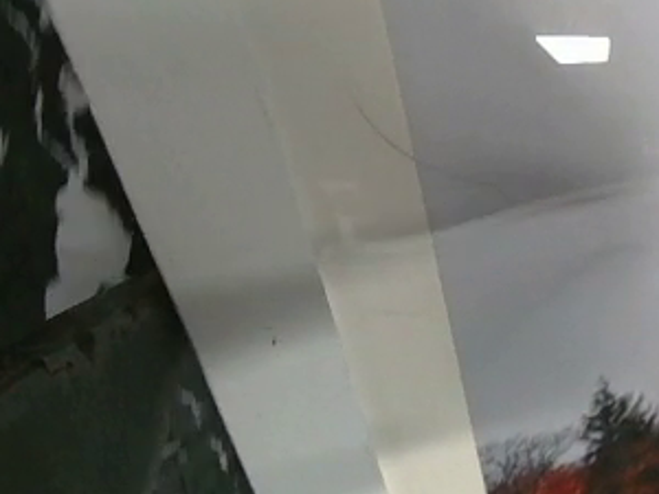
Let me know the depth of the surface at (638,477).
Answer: 8.2 inches
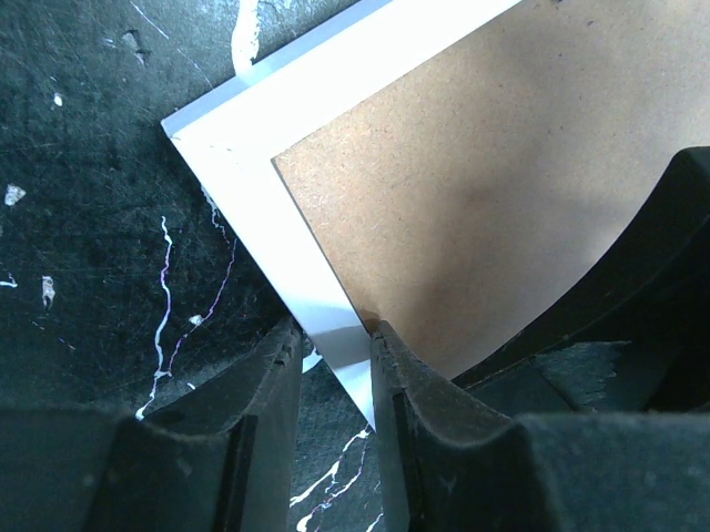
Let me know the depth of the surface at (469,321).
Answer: 6.9 inches
